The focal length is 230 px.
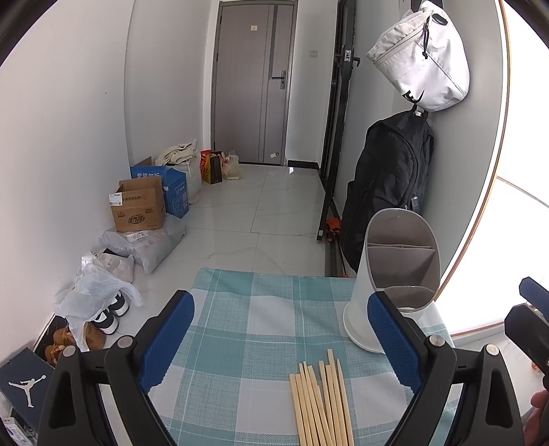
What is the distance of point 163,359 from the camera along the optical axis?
67 mm

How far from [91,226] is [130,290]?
1.363 ft

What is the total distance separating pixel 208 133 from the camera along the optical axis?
7.665ft

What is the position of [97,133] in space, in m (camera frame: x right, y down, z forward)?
(-0.838, -0.434, 0.767)

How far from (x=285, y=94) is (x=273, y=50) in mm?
538

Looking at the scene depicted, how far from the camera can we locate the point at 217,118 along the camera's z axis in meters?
2.311

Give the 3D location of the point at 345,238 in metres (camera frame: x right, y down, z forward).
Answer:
(0.220, 0.048, 0.681)

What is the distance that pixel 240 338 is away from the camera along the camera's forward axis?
283mm

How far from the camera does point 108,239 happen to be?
0.902 m

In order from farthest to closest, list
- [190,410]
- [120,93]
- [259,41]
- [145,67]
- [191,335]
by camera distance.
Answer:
[259,41] → [145,67] → [120,93] → [191,335] → [190,410]

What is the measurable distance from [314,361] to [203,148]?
2531mm

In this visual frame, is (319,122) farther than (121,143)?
Yes

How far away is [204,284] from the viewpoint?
36.7cm

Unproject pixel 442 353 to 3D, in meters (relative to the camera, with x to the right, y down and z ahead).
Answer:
(0.060, 0.046, 0.054)

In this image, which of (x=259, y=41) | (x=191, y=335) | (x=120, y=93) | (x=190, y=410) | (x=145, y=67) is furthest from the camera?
(x=259, y=41)

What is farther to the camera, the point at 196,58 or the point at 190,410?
the point at 196,58

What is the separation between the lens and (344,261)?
3.461 ft

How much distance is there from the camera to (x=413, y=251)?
25.0cm

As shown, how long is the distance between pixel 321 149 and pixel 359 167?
191.6 centimetres

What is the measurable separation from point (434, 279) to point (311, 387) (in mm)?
206

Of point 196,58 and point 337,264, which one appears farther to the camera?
point 196,58

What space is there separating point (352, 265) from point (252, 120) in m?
2.137

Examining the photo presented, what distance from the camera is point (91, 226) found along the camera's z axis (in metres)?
0.816
